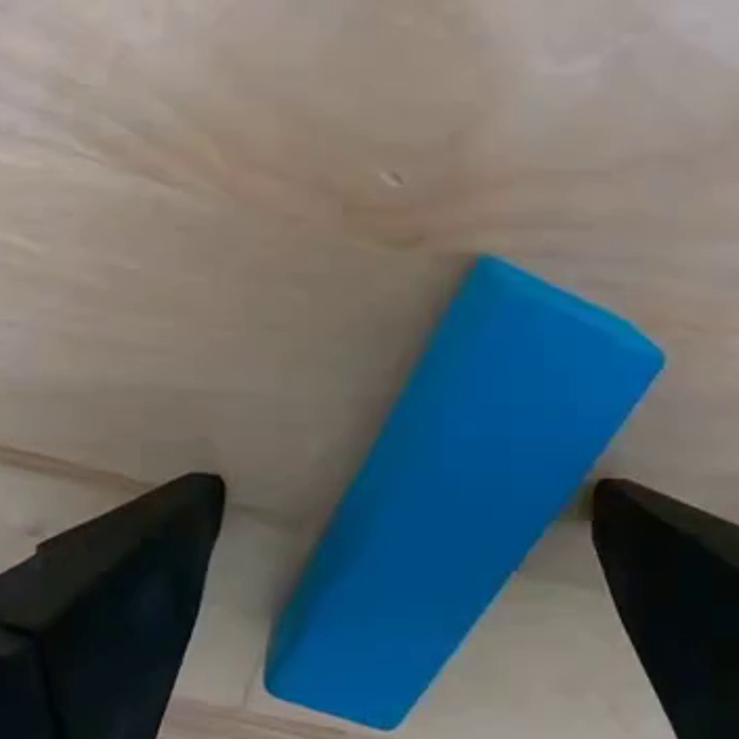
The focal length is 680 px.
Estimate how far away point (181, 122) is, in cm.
8.5
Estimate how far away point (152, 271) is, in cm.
9.3
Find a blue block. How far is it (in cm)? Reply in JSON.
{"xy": [469, 483], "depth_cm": 8.9}
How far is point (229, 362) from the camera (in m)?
0.099
